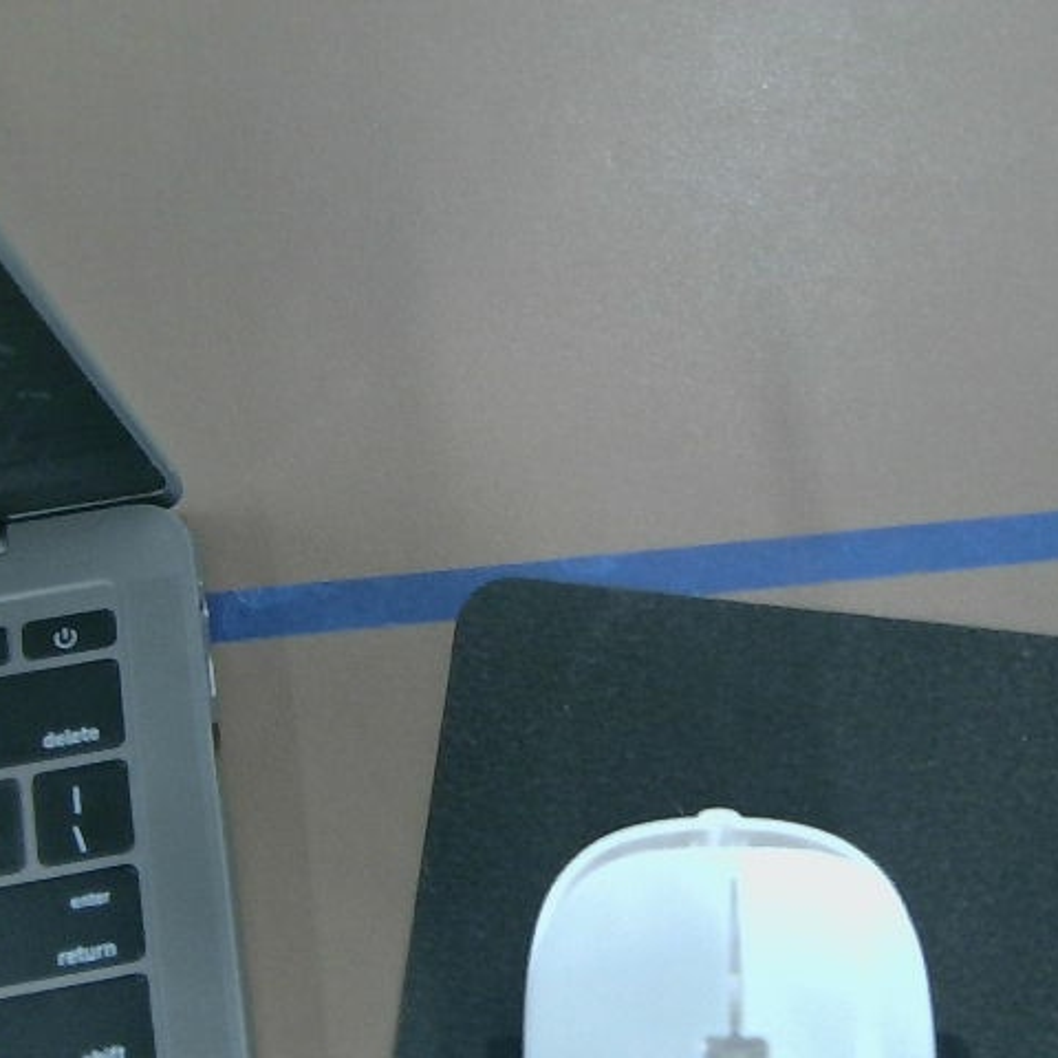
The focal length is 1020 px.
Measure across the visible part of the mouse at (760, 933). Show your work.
Actual span: about 5.8 cm
Opposite edges: (534, 933), (918, 933)
Span in the image = 918 - 534 = 384 px
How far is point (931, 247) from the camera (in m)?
0.220
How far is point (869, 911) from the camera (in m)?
0.147
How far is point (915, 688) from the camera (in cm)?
20.3
